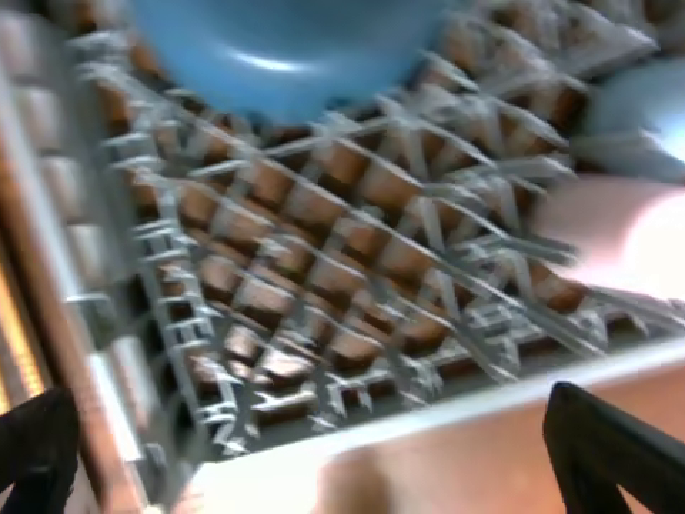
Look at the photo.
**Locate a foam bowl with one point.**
I'd need a view that shows the foam bowl, and this one doesn't.

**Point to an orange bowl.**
There isn't an orange bowl in this view.

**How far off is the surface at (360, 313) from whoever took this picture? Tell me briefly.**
34.6 cm or so.

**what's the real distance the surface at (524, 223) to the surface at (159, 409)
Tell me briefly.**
Estimated: 27.8 cm.

